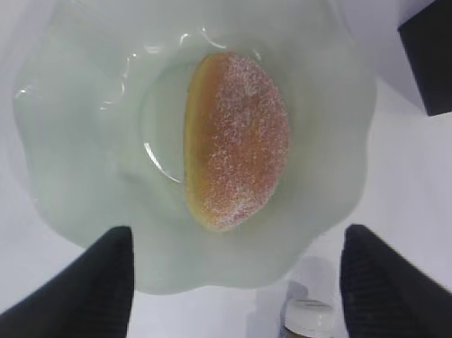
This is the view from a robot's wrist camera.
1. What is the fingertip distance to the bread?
~14.2 cm
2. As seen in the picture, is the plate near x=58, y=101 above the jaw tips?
yes
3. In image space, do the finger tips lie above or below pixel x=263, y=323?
above
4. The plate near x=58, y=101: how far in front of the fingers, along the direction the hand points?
~17.1 cm
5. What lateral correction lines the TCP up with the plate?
11.2 cm to the left
